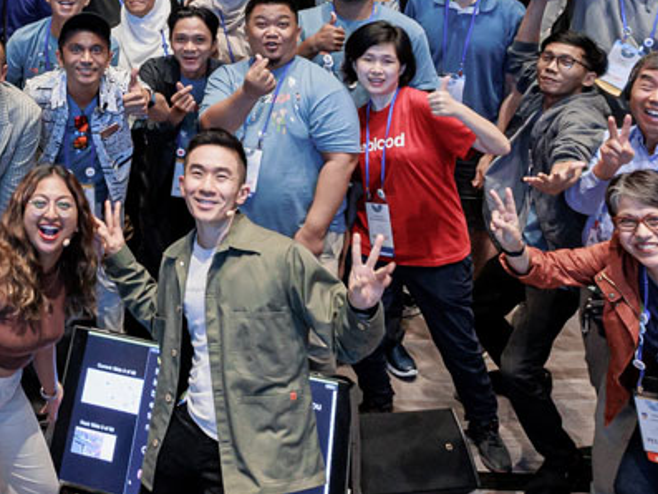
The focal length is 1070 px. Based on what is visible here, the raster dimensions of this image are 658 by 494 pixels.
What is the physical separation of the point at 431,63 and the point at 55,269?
183cm

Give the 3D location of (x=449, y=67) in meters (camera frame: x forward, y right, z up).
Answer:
(4.48, 0.47, 0.73)

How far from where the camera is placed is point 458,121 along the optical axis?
361 cm

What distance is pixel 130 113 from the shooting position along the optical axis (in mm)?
3644

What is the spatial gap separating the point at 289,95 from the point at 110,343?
1.01m

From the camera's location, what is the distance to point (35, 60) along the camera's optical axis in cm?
400

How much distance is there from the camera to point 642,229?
303cm

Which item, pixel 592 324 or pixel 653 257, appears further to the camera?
pixel 592 324

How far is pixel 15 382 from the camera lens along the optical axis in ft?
9.05

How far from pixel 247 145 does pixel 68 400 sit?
1028 millimetres

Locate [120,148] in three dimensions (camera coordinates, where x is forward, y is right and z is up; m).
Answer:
(3.66, -0.73, 0.34)

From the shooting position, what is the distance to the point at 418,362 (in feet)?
15.7

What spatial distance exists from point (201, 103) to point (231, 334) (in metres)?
1.28

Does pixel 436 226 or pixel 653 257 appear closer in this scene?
pixel 653 257

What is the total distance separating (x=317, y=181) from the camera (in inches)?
140

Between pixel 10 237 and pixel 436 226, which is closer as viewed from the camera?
pixel 10 237

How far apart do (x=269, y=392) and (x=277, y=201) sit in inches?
37.8

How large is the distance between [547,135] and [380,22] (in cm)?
65

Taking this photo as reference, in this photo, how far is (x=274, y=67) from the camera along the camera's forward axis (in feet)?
11.7

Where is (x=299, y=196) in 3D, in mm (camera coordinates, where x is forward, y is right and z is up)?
(3545, -108, 168)

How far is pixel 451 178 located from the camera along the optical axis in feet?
12.2
